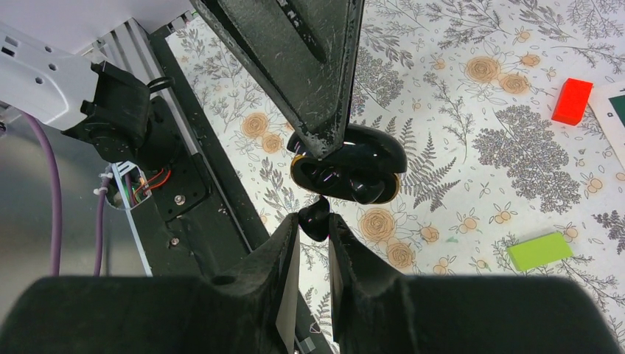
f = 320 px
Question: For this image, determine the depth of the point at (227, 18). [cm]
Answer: 10.9

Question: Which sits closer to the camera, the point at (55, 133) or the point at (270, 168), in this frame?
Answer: point at (270, 168)

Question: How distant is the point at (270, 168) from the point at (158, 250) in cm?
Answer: 17.8

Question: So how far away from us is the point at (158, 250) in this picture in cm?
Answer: 40.8

